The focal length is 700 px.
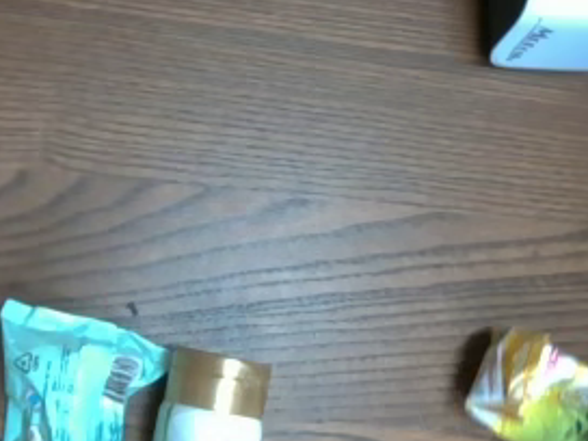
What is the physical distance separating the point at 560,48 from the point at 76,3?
26.5 cm

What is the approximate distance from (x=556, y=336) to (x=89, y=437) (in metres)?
0.264

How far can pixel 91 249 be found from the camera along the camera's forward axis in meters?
0.347

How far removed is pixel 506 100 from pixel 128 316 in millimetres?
250

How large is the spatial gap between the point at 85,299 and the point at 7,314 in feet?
0.129

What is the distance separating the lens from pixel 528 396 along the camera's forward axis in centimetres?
35.2

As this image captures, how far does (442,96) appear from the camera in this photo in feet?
1.354

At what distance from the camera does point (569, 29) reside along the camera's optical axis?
388 millimetres

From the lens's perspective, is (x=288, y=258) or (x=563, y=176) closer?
(x=288, y=258)

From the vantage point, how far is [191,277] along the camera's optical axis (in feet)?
1.174

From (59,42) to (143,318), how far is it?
0.489ft

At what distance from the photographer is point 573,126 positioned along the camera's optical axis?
432 millimetres

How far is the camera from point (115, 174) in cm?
35.7

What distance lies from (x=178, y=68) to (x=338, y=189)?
0.107 metres

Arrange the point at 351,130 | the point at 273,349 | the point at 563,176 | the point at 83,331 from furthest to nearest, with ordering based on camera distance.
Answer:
the point at 563,176
the point at 351,130
the point at 273,349
the point at 83,331

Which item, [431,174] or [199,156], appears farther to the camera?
[431,174]

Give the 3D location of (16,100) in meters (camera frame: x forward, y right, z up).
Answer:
(0.350, -0.141, 0.061)

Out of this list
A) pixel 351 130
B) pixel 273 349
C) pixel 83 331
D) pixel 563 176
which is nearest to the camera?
pixel 83 331

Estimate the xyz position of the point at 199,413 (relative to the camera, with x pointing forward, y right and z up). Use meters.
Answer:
(0.302, -0.042, -0.085)

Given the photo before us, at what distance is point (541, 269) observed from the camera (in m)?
0.411

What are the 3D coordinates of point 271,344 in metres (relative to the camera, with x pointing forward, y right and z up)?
(0.363, -0.012, -0.065)

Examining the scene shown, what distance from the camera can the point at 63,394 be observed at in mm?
302

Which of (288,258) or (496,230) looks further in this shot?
(496,230)
